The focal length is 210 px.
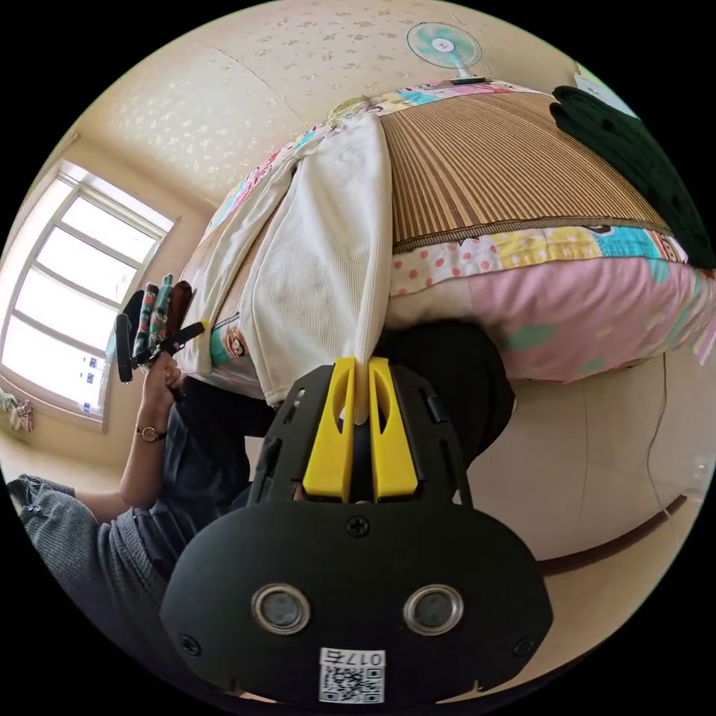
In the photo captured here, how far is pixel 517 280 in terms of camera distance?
0.138 m

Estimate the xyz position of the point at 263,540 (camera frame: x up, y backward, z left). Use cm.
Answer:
(-4.4, -3.9, 2.4)

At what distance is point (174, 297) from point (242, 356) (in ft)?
1.786

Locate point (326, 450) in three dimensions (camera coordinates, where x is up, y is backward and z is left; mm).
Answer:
(-29, -70, 11)

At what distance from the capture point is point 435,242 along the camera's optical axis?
6.78 inches

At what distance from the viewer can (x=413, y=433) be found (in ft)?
0.247

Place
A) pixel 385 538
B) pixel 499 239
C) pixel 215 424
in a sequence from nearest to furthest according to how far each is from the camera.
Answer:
1. pixel 385 538
2. pixel 499 239
3. pixel 215 424

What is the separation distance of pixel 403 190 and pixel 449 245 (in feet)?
0.429

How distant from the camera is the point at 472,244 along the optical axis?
154 mm

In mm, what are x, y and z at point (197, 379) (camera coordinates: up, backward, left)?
(-33, -482, 446)

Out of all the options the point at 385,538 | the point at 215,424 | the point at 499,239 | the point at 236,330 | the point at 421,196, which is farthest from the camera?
the point at 215,424

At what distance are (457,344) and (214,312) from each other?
1.461 feet

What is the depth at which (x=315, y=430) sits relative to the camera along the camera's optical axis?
7.8 centimetres

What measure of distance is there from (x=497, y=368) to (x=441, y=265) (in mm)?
104

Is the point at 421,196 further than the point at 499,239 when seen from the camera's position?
Yes

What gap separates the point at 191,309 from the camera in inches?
21.31

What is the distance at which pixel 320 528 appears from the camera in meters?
0.044

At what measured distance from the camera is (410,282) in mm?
182

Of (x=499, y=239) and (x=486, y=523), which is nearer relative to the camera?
(x=486, y=523)

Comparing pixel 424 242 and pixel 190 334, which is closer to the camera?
pixel 424 242

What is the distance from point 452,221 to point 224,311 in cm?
41.2

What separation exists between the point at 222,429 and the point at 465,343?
54.4 centimetres

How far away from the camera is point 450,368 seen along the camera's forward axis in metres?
0.164
